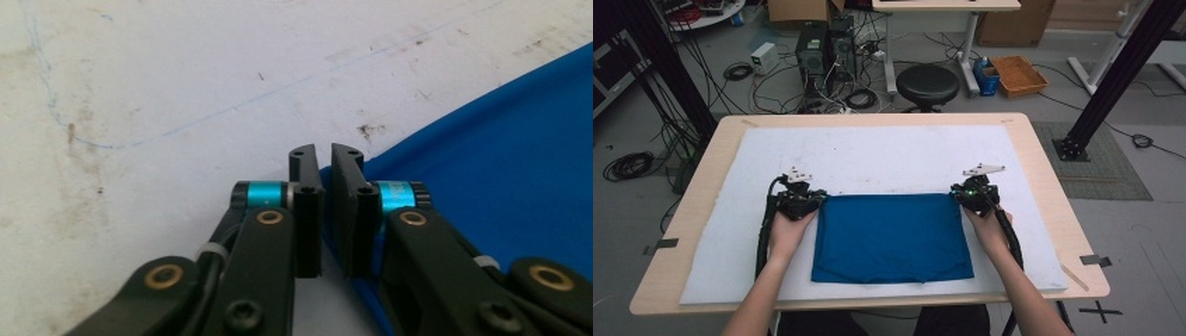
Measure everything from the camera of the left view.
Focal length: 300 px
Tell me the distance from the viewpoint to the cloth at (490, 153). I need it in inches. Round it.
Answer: Roughly 5 in.
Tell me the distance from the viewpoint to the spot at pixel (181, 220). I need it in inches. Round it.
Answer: Roughly 4 in.
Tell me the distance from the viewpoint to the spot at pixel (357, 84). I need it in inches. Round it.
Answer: Roughly 6 in.
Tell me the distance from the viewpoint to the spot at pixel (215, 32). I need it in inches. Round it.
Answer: Roughly 7 in.
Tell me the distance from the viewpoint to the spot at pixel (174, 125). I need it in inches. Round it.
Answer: Roughly 5 in.
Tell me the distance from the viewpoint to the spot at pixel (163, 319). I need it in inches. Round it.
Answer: Roughly 2 in.
